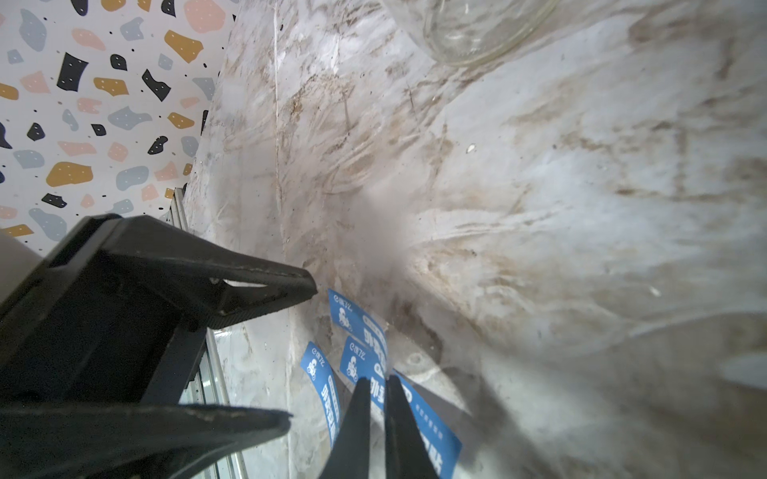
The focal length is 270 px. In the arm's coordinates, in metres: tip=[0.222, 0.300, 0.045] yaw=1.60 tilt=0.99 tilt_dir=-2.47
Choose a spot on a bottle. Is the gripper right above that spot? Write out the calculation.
Bottle: pixel (475, 28)
Spot straight below the gripper: (426, 378)
Offset right in the picture: about 0.039 m
Offset up in the picture: about 0.144 m
Picture right, in the arm's axes = (cos(yaw), sin(yaw)) = (cos(1.60), sin(1.60)) = (-0.029, 1.000)
Picture up, in the arm's axes = (-sin(yaw), cos(yaw)) = (-1.000, -0.029)
Move = offset right * picture right + offset up * picture up = 0.039 * (-0.029, 1.000) + 0.144 * (-1.000, -0.029) = (-0.145, 0.035) m
New position = tip + move = (0.222, 0.300) + (-0.145, 0.035) = (0.077, 0.335) m
Distance to move = sqrt((-0.145)^2 + 0.035^2) = 0.149 m
Lined up (within 0.02 m)? 0.149 >= 0.02, so no
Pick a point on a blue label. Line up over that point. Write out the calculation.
Blue label: pixel (358, 327)
Spot straight below the gripper: (426, 378)
Offset right in the picture: about -0.041 m
Offset up in the picture: about 0.018 m
Picture right, in the arm's axes = (cos(yaw), sin(yaw)) = (cos(1.60), sin(1.60)) = (-0.029, 1.000)
Picture up, in the arm's axes = (-sin(yaw), cos(yaw)) = (-1.000, -0.029)
Move = offset right * picture right + offset up * picture up = -0.041 * (-0.029, 1.000) + 0.018 * (-1.000, -0.029) = (-0.017, -0.042) m
New position = tip + move = (0.222, 0.300) + (-0.017, -0.042) = (0.205, 0.258) m
Distance to move = sqrt((-0.017)^2 + (-0.042)^2) = 0.045 m
Lined up before the move (within 0.02 m)? 0.045 >= 0.02, so no
